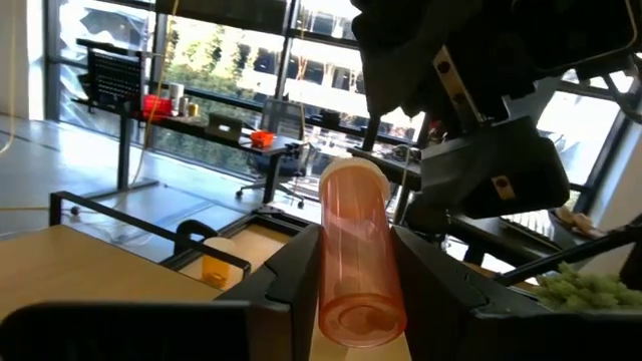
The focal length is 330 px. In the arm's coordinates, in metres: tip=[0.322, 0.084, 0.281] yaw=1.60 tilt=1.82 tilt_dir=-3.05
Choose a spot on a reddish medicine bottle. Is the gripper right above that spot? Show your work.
Reddish medicine bottle: at (357, 250)
Where the gripper would land: (353, 240)
Error right in the picture ≈ 0.000 m
Error up in the picture ≈ -0.014 m
Picture right, in the arm's axes = (cos(yaw), sin(yaw)) = (cos(1.60), sin(1.60)) = (-0.029, 1.000)
Picture up, in the arm's axes = (-sin(yaw), cos(yaw)) = (-1.000, -0.029)
Move = error right × picture right + error up × picture up = 0.000 × (-0.029, 1.000) + (-0.014) × (-1.000, -0.029) = (0.014, 0.000) m
Goal = tip + move = (0.322, 0.084) + (0.014, 0.000) = (0.336, 0.084) m
Length of the move = √(0.014² + 0.000²) = 0.014 m
Lined up (within 0.02 m)? 0.014 < 0.02, so yes
